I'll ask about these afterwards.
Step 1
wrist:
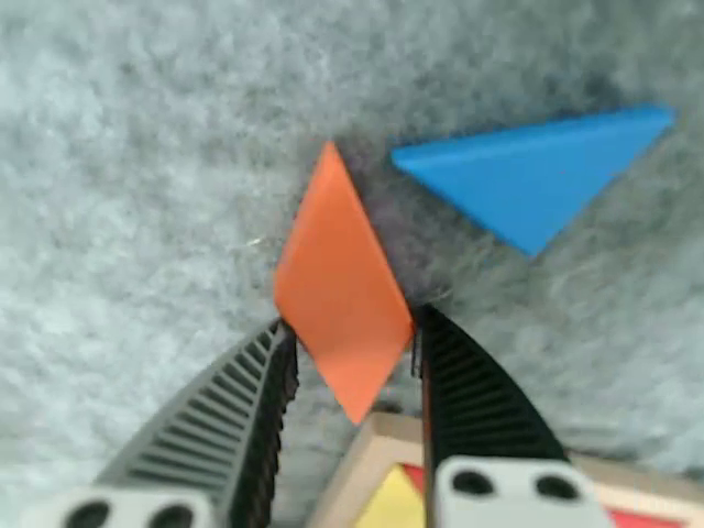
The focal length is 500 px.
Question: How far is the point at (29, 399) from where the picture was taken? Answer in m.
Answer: 0.14

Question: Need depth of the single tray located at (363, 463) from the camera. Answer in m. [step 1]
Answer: 0.14

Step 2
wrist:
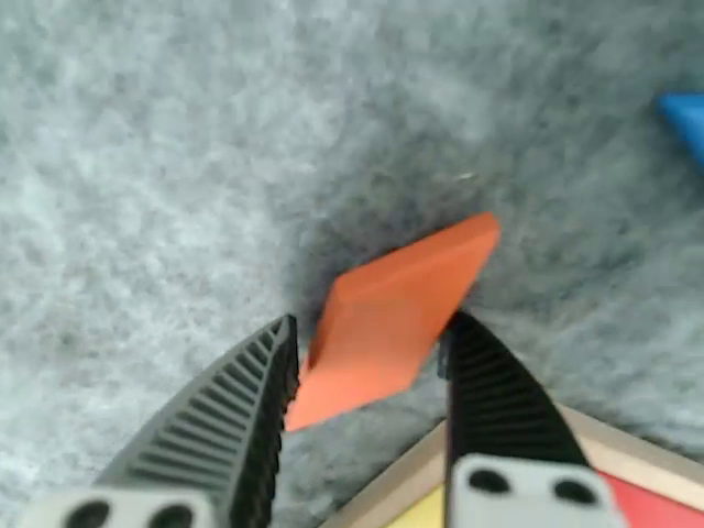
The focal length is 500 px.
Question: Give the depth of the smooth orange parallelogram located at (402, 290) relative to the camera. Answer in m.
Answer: 0.11

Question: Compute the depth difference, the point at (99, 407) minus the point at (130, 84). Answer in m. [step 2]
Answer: 0.06

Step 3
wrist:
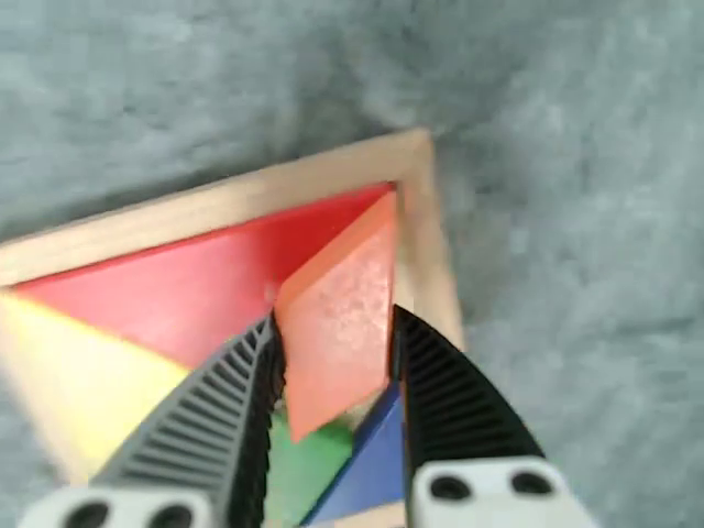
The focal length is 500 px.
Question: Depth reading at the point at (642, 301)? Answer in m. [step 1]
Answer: 0.11

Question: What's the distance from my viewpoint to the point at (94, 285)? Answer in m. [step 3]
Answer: 0.13

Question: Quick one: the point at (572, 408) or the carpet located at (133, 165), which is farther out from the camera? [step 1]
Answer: point at (572, 408)

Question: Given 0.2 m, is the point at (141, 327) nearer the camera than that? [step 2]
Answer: Yes.

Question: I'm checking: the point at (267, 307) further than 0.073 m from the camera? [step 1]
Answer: Yes.

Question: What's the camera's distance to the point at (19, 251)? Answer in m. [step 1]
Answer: 0.11

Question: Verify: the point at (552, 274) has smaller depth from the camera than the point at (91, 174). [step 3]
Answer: No.

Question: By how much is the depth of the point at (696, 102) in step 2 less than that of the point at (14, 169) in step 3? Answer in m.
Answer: 0.04

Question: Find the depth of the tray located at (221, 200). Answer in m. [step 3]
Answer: 0.13

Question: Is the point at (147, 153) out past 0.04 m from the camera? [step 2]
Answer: Yes.

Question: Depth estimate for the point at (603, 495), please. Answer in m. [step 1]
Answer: 0.14

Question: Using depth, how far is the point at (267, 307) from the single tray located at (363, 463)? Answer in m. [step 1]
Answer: 0.05

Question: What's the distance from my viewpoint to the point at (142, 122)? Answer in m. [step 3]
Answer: 0.13

